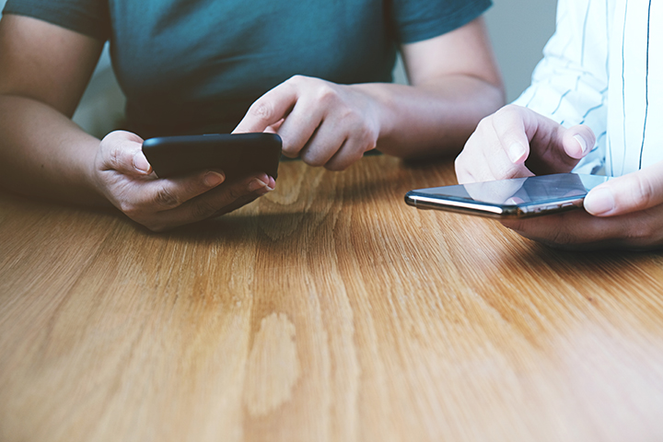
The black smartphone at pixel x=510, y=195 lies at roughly 15.5 inches from the camera.
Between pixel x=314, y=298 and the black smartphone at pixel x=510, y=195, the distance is 5.9 inches.
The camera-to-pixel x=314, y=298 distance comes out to 15.4 inches.
